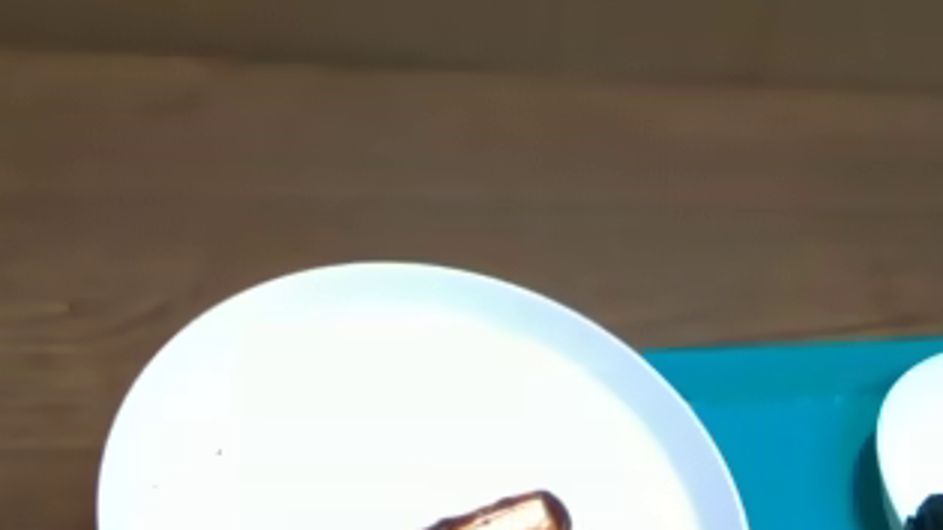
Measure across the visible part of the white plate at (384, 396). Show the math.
Actual size ≈ 18.1 cm
Opposite edges: (100, 497), (737, 497)
Size in the image = 737 − 100 = 637 px
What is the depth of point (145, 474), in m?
0.265
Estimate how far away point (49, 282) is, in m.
0.391
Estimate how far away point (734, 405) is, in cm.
35.5
